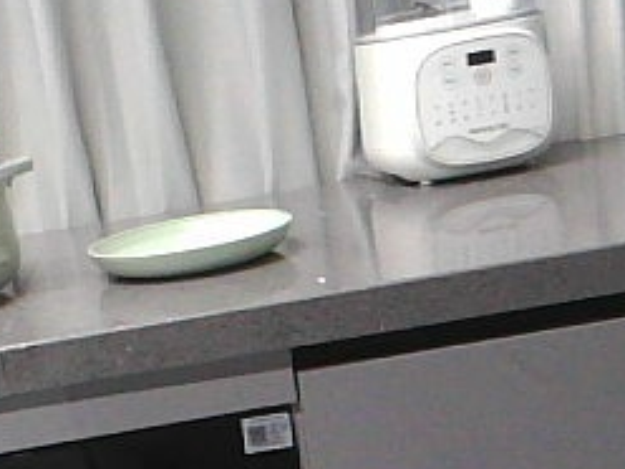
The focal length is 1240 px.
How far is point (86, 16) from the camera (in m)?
1.553
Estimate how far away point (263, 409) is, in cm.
101.4
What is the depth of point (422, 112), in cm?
136.6
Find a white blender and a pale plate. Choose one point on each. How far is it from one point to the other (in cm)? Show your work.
White blender: at (452, 64), depth ≈ 135.2 cm
Pale plate: at (172, 258), depth ≈ 110.9 cm
Offset in the image plane ≈ 38.3 cm
Depth offset = 135.2 − 110.9 = 24.3 cm
Total distance = √(offset in the image plane² + depth offset²) = √(38.3² + 24.3²) = 45.4 cm
